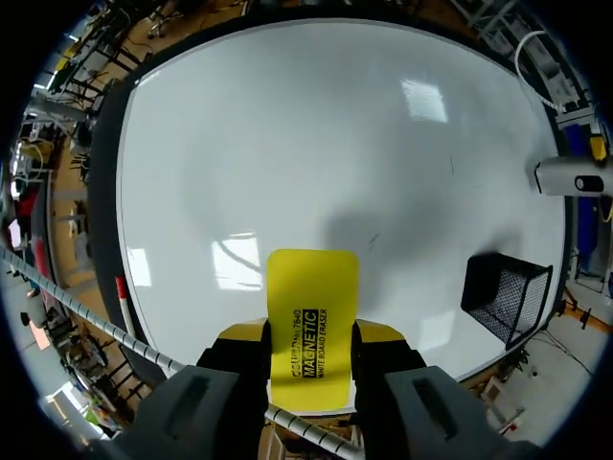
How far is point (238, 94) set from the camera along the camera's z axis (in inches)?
6.98

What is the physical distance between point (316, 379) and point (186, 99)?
0.31 metres

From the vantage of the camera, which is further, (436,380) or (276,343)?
(276,343)

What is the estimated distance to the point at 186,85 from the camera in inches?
6.91

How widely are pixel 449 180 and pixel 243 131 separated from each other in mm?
228

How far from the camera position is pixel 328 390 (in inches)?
3.48

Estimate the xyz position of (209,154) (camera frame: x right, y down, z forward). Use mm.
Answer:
(-110, -86, 186)

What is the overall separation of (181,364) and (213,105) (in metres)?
0.37

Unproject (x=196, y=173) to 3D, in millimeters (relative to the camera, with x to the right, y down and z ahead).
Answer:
(-125, -66, 188)

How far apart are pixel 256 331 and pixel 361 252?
0.438ft

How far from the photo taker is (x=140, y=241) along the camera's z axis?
19.9 centimetres

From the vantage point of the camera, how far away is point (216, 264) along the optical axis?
0.20 metres

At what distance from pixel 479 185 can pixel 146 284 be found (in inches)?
17.95

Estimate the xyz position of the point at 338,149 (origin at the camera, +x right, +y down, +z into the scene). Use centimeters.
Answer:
(2.6, -8.3, 18.2)

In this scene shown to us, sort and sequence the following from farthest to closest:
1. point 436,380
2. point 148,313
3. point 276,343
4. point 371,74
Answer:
point 148,313 > point 371,74 > point 276,343 > point 436,380

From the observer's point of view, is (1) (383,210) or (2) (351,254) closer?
(2) (351,254)

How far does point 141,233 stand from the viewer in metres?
0.20

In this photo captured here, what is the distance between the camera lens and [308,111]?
17.8 cm

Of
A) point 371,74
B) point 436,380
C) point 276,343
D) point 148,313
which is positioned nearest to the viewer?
point 436,380

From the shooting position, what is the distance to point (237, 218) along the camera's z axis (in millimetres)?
192

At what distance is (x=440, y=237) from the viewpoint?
0.19 m

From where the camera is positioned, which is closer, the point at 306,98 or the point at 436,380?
the point at 436,380

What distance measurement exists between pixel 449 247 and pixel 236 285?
238 mm
